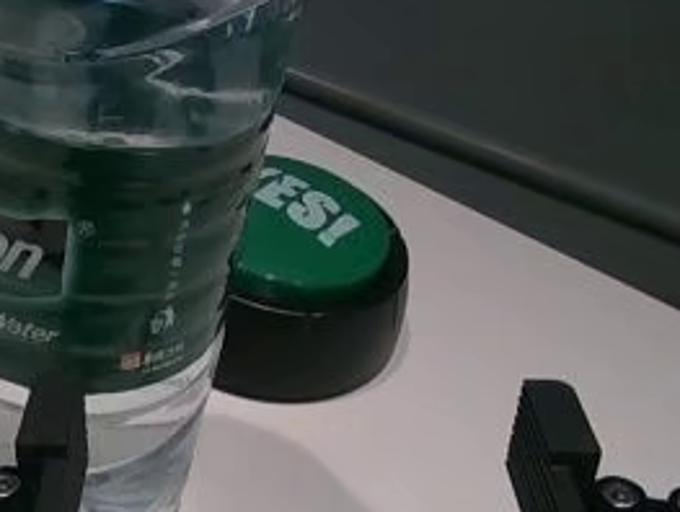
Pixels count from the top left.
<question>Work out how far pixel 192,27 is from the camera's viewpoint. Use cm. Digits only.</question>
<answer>14.7</answer>
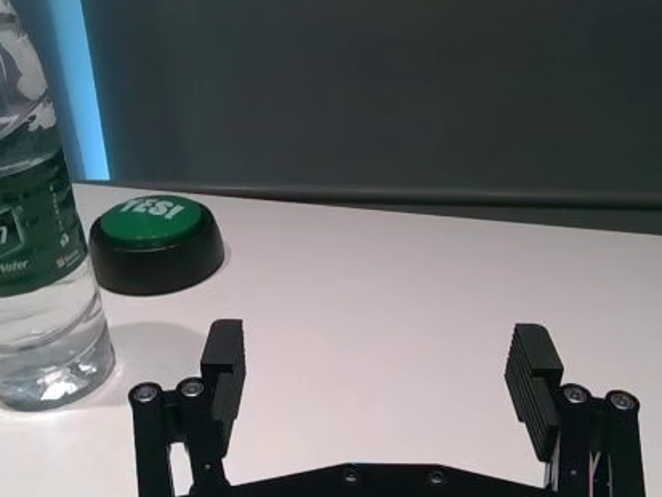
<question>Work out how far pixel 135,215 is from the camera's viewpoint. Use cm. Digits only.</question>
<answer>40.4</answer>
